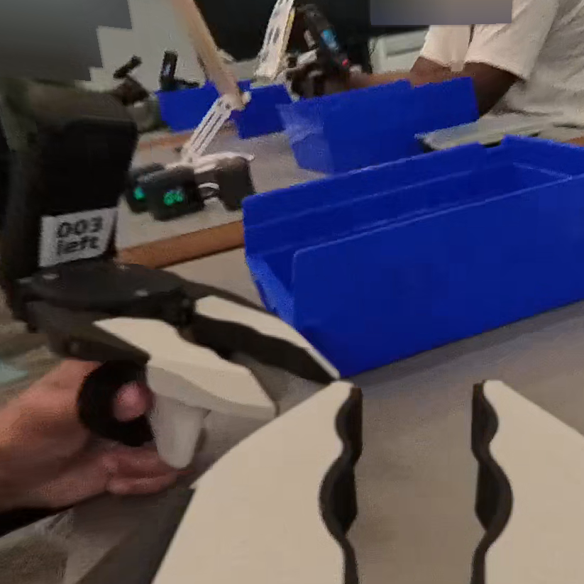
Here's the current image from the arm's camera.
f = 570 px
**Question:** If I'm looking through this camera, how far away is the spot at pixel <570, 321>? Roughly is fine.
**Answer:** Its depth is about 43 cm.

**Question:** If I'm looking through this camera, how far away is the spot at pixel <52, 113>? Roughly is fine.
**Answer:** Its depth is about 29 cm.

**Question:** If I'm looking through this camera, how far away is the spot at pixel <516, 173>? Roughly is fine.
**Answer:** Its depth is about 60 cm.

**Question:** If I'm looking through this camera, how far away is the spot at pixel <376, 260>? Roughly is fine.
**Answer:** Its depth is about 40 cm.

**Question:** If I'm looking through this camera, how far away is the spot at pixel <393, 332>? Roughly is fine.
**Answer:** Its depth is about 42 cm.

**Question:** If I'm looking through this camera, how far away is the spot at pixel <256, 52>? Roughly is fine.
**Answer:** Its depth is about 401 cm.

